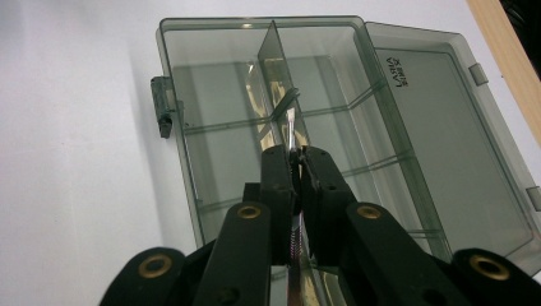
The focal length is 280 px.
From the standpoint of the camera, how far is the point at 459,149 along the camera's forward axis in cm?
23.1

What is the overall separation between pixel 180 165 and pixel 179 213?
2.8cm

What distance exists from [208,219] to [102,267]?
0.189ft

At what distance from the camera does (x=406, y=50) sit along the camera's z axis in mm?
245

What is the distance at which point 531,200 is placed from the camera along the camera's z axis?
0.235m

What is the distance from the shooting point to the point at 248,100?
189mm

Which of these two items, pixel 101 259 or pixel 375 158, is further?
pixel 375 158

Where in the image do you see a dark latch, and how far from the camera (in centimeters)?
(165, 115), 14.0 centimeters

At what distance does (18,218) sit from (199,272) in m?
0.131

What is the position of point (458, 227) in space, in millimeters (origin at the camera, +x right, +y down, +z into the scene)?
(143, 57, 209)

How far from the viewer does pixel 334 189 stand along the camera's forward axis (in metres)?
0.078

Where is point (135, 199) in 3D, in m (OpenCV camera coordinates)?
(-0.075, 0.026, 0.154)

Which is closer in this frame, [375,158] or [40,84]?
[40,84]

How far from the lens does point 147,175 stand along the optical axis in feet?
0.523

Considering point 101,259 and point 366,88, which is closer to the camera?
point 101,259

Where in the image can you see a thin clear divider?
[274, 70]

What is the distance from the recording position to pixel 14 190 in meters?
0.140

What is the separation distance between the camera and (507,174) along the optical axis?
238 mm

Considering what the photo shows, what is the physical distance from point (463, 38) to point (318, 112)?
0.173 m
